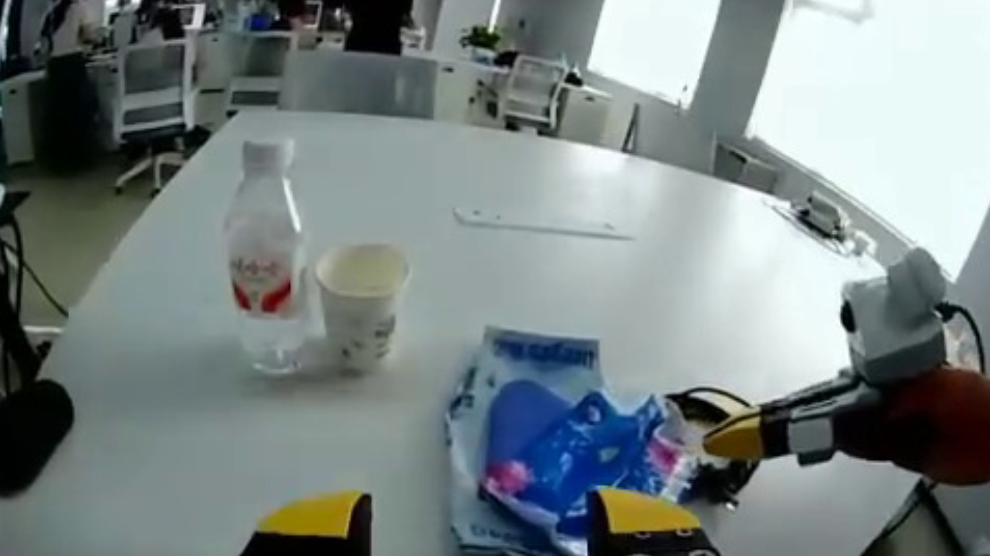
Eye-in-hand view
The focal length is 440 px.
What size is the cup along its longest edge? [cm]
9.4
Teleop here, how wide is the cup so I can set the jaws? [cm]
5.2
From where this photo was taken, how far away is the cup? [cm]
31.8
